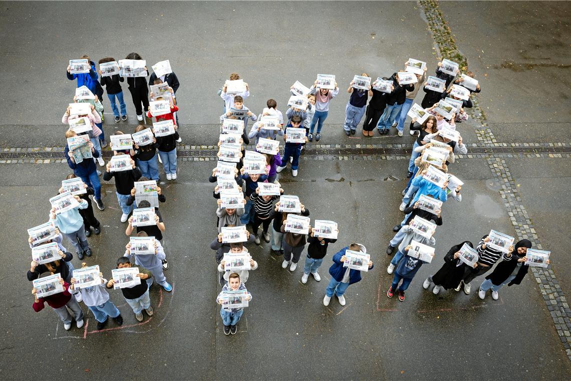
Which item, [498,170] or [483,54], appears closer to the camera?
[498,170]

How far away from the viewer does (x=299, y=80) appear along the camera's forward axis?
40.7 feet

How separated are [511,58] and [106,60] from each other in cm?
1232

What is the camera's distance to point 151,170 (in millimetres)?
8984

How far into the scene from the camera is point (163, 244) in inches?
335

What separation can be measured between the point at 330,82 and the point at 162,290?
581 centimetres

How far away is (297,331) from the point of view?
746 centimetres

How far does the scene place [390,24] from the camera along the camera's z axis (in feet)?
47.9

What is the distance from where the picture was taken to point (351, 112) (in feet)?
34.9

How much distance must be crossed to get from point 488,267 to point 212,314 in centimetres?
501

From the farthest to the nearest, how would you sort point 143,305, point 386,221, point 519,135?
point 519,135, point 386,221, point 143,305

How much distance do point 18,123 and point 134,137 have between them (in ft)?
15.2

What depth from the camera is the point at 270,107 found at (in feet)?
29.8

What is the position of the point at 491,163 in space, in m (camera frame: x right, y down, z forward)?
(5.28, -0.69, 10.75)

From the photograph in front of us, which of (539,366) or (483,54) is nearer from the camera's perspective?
(539,366)

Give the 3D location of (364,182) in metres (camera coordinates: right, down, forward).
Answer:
(1.90, -0.20, 10.05)

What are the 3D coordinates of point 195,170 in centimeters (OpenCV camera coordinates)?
(-214, -47, 998)

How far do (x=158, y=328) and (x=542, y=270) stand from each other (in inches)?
301

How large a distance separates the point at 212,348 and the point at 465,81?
8.39 meters

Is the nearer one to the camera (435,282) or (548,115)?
(435,282)

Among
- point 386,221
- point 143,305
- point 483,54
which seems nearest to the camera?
point 143,305

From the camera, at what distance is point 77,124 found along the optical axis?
8.27 m

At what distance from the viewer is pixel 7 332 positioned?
710 centimetres
